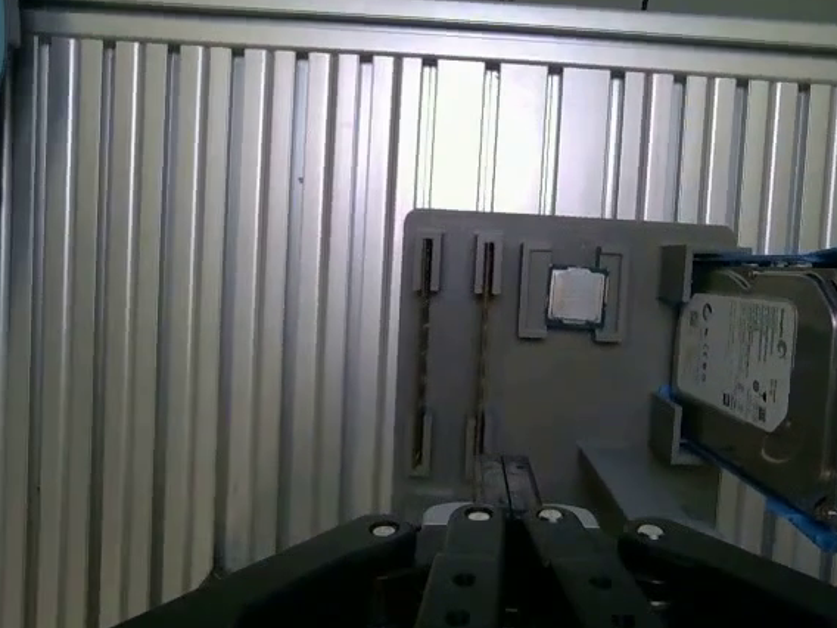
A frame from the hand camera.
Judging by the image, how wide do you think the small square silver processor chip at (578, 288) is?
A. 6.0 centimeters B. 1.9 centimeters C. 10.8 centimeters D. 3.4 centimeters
D
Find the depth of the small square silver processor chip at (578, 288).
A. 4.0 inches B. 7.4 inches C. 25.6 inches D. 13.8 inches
D
